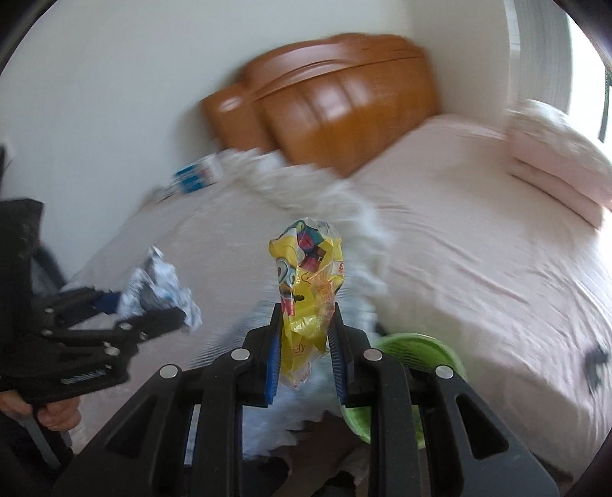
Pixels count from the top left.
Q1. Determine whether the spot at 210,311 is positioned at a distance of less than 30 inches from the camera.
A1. Yes

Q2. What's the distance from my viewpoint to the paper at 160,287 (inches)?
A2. Approx. 5.5 inches

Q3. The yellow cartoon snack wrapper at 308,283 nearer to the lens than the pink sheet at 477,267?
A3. Yes

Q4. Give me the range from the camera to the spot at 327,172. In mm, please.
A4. Approx. 387 millimetres

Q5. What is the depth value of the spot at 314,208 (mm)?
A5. Approx. 358 millimetres

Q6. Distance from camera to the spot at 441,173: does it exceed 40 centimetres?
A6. Yes

